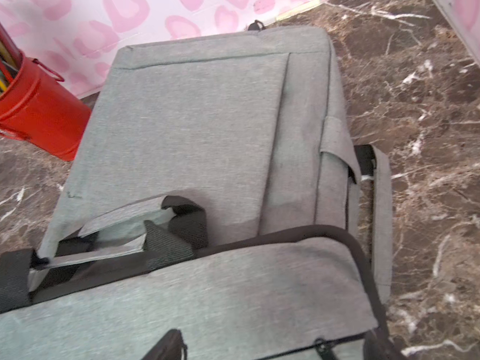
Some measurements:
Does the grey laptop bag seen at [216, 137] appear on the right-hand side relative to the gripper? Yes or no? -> No
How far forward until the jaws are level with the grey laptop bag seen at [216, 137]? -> The forward distance from the fingertips along the gripper's pointing direction to the grey laptop bag seen at [216, 137] is 193 millimetres.
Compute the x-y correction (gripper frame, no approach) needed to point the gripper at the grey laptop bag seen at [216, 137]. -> The in-plane displacement from the gripper axis to the grey laptop bag seen at [216, 137] amounts to 59 millimetres left and 32 millimetres up.
